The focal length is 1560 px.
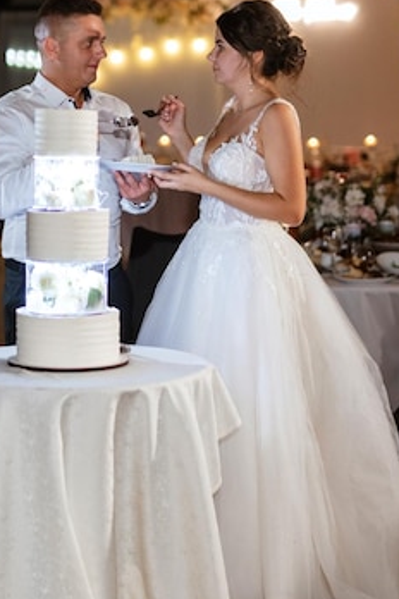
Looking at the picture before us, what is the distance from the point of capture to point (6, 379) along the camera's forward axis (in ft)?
11.8

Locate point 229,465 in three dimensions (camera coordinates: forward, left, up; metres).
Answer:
(4.25, -0.08, -0.45)

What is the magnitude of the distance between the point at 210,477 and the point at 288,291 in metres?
0.91

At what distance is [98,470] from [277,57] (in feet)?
5.00

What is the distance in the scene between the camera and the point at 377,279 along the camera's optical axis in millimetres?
6816

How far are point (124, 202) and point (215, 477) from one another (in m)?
1.01

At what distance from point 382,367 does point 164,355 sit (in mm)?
2995

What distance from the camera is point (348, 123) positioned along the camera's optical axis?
15.7 metres

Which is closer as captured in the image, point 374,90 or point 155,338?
point 155,338

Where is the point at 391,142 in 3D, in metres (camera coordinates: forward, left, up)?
(15.65, -1.92, 1.58)

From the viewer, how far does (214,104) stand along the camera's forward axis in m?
16.3

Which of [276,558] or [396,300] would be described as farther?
[396,300]

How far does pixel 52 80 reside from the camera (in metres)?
4.44

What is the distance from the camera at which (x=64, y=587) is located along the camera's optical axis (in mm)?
3552

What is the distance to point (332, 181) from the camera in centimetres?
741

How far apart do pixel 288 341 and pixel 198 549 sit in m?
0.89

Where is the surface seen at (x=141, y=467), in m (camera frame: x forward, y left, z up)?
(3.62, 0.13, -0.38)

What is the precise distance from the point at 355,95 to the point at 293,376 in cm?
1164

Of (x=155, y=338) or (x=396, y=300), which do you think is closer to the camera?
(x=155, y=338)

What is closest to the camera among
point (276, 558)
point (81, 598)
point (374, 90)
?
point (81, 598)

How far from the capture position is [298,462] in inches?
169

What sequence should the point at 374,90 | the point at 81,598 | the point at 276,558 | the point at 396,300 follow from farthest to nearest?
1. the point at 374,90
2. the point at 396,300
3. the point at 276,558
4. the point at 81,598

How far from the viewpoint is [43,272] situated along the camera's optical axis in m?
3.68
